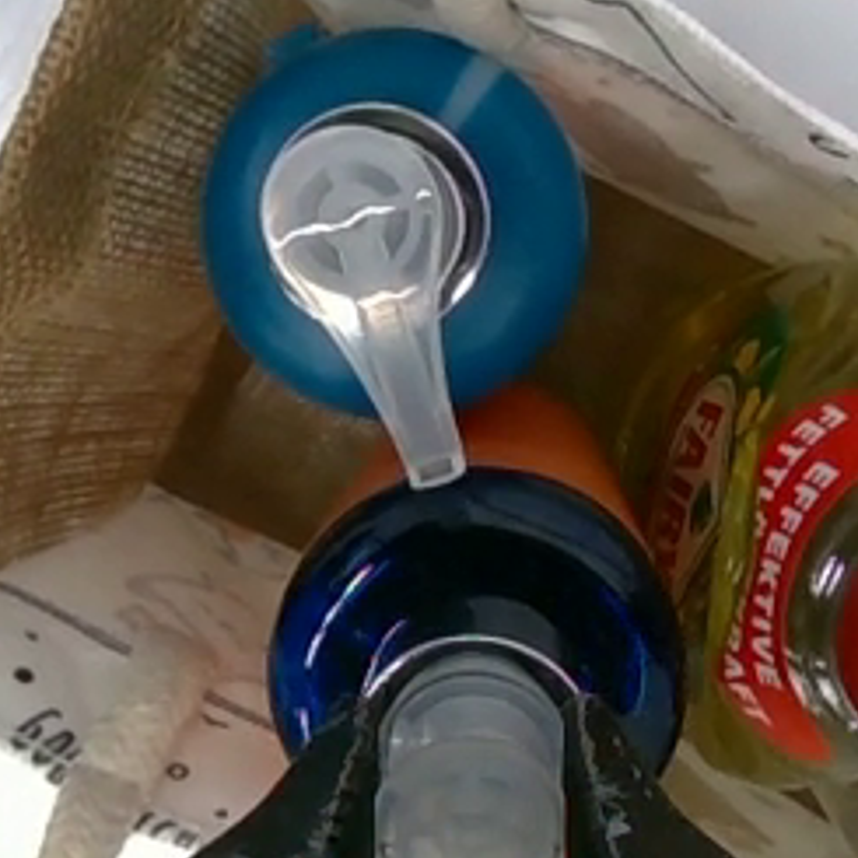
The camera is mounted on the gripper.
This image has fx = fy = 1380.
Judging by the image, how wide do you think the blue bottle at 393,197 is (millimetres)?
roughly 53 millimetres
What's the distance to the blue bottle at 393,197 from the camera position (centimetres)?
14.9 centimetres from the camera.
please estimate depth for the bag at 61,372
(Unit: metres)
I'd say 0.226 metres.
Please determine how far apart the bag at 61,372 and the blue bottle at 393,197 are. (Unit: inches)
3.9 inches
